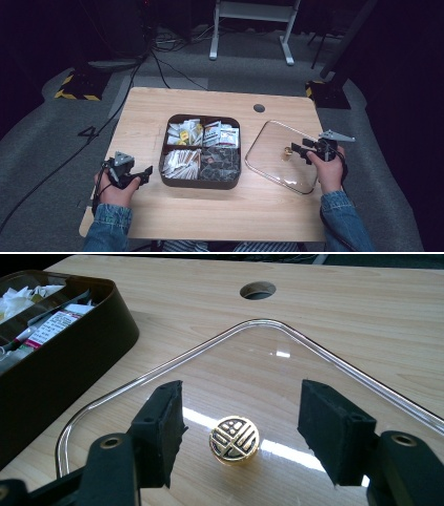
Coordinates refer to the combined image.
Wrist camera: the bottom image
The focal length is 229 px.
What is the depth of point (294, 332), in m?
0.245
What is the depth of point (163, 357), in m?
0.258
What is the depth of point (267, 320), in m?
0.266
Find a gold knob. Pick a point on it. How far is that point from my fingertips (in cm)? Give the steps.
Where the fingertips would meet: pixel (239, 393), depth ~ 11.2 cm
Gold knob: pixel (234, 440), depth ~ 14.7 cm
Ahead = object depth - fingertip depth = 14.7 - 11.2 = 3.5 cm
Right of the fingertips ~ -0.1 cm
Down from the fingertips ~ 3.2 cm
Total distance = sqrt(ahead**2 + right**2 + down**2) = sqrt(3.5**2 + (-0.1)**2 + 3.2**2) = 4.7 cm
